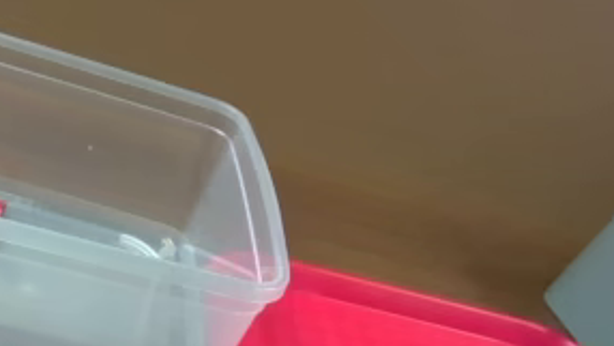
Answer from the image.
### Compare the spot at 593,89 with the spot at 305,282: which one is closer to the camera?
The spot at 305,282.

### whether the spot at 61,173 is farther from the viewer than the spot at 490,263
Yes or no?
No.

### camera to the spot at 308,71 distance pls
63.0cm.

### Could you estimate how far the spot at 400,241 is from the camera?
61.1cm.

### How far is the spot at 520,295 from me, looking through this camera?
61.4cm.

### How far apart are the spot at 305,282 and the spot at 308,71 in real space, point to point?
22.9cm.

